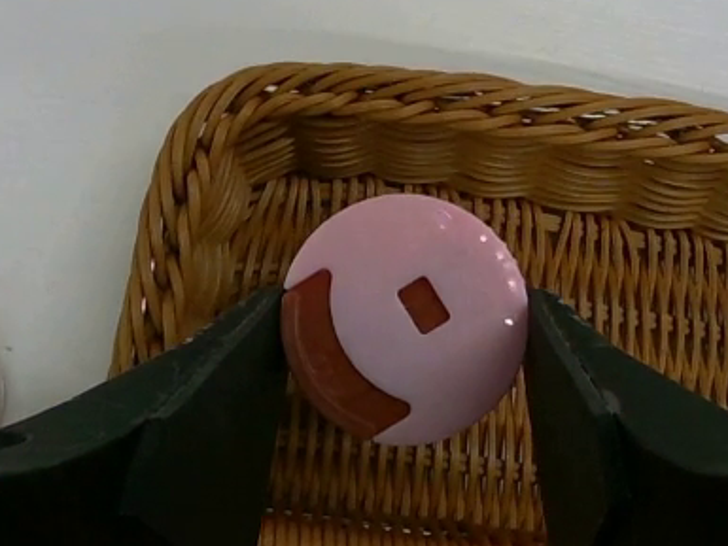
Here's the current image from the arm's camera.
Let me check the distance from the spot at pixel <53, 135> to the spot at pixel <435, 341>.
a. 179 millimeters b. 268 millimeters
a
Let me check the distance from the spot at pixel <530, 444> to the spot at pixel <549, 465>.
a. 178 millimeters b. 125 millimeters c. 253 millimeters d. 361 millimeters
b
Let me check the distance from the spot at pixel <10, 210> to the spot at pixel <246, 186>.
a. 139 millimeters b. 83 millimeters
b
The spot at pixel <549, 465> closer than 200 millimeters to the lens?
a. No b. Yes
b
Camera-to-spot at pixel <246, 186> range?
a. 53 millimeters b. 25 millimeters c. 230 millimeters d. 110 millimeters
c
